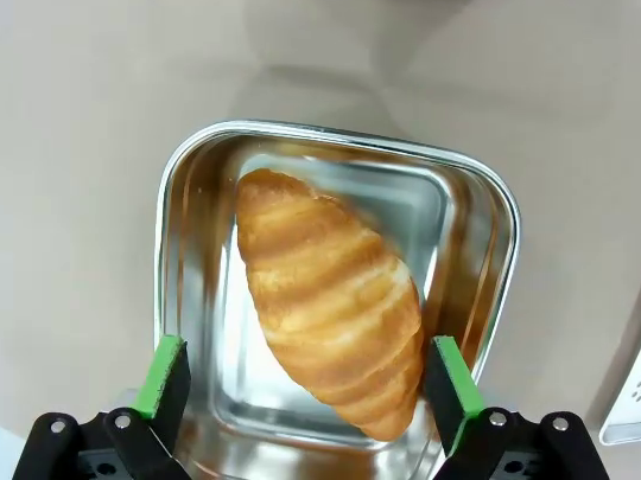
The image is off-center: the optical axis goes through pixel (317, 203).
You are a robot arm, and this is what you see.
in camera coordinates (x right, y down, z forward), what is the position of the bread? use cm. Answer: 0.7, 3.7, 15.8
